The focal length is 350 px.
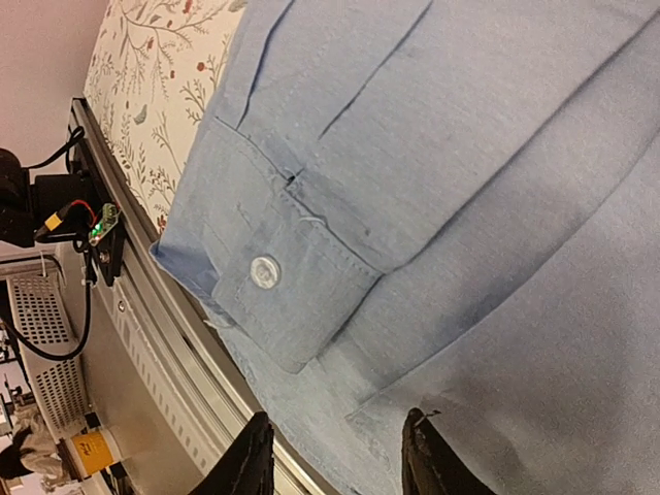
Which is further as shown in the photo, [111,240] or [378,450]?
[111,240]

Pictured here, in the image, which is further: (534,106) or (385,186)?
(385,186)

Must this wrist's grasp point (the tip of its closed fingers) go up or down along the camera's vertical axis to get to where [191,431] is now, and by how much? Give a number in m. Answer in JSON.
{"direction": "down", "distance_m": 0.090}

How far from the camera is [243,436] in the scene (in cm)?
7.6

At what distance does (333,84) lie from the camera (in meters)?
0.112

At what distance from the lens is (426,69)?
91 millimetres

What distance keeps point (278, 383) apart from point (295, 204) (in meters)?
0.086

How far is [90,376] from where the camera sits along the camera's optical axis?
18.00 inches

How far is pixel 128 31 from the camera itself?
248mm

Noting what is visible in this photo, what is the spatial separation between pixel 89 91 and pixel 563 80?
0.465m

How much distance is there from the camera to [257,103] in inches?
5.42

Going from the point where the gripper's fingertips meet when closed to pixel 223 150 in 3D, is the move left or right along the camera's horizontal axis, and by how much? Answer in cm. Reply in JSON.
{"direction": "left", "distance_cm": 5.0}

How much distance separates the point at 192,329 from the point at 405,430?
0.157 metres

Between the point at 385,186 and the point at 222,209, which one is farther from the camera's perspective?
the point at 222,209

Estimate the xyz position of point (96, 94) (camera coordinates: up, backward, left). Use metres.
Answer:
(0.171, -0.310, 0.266)

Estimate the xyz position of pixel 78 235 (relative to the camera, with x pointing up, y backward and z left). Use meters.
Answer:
(0.010, -0.288, 0.252)

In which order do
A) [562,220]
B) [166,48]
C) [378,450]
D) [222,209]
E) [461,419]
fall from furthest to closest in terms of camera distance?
[166,48] > [222,209] > [378,450] > [461,419] > [562,220]

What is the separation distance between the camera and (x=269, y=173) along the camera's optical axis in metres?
0.129

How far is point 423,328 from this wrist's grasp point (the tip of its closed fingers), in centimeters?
3.9

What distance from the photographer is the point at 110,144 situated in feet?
0.903

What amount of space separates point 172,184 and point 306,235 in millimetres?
128

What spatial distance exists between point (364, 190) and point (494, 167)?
0.040m

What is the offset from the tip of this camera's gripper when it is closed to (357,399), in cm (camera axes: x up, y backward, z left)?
(-0.6, -3.1, -0.8)

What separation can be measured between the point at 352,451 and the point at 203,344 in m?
0.112

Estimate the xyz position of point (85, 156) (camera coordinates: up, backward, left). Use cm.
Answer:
(9.6, -30.6, 26.5)

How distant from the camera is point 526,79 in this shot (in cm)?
7.4

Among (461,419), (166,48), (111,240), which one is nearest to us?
(461,419)
